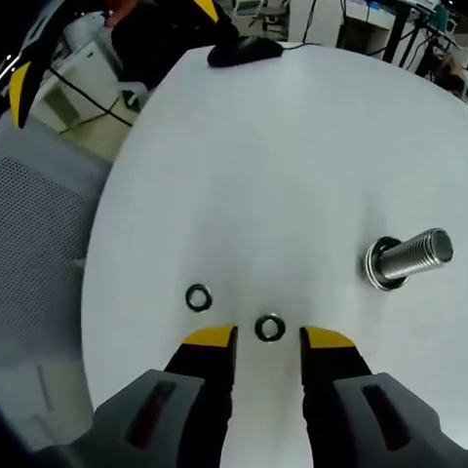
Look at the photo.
To move the small washer located at <270, 319> onto the spot where the large bolt located at <392, 260> is, which way and how far in camera left/right, up/down and forward/back? Use inches. Count right and down and forward as positive. Return JSON.
=> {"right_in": 2.7, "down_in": -1.5, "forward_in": -0.9}
So the gripper opens to 1.5 in. Is the small washer too wide for it? Return JSON.
=> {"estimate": false}
